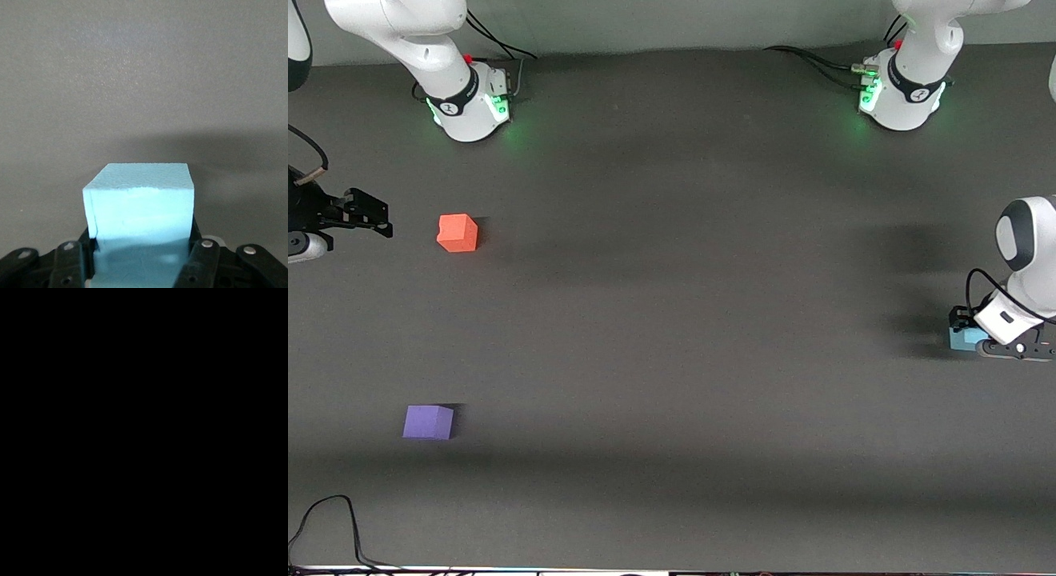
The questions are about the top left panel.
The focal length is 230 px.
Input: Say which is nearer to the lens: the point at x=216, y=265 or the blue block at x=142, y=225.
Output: the point at x=216, y=265
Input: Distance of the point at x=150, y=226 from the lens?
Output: 12.2 cm
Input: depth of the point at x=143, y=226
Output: 12.2 cm
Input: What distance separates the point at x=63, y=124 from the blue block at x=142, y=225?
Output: 9.6 cm
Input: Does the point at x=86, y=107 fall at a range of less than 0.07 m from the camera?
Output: no
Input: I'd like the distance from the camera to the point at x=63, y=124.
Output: 17.4 cm
